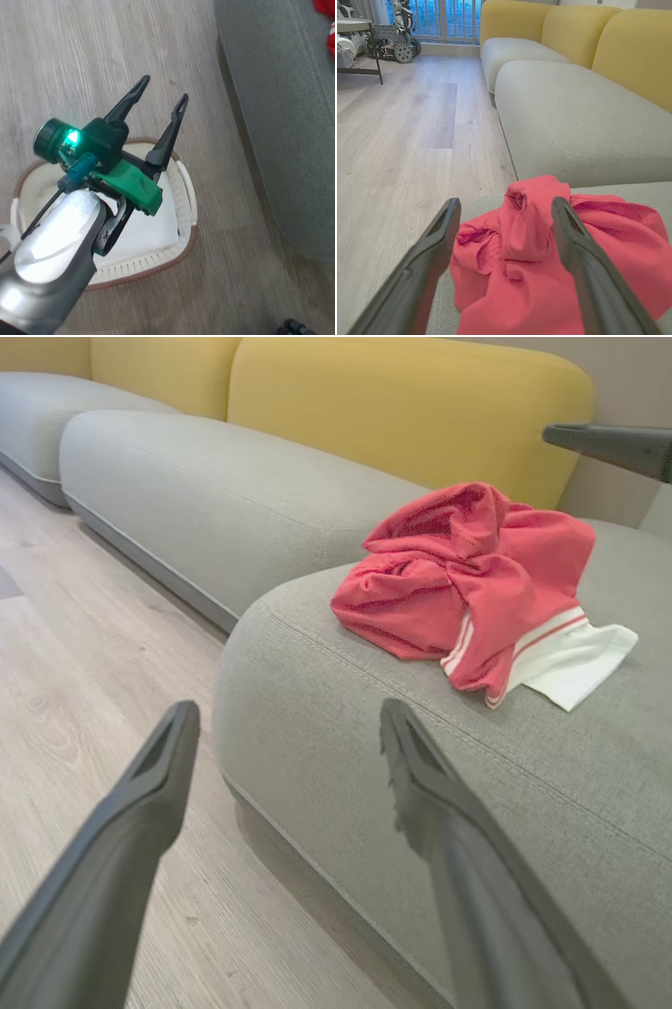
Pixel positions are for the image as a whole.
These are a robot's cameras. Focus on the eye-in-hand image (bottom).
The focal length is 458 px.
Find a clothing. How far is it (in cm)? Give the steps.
Position in the image: (464, 572)
Edges: (376, 528), (621, 661)
Size in the image = sqrt((621 - 376)**2 + (661 - 528)**2) = 279 px
Physical size ~ 25.4 cm
Depth = focal length * physical size / size in the image = 458 * 25.4 / 279 = 41.7 cm
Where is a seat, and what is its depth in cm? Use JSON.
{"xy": [641, 786], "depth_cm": 30.5}
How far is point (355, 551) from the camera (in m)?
0.769
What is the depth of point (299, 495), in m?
0.837
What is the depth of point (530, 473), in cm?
103.8
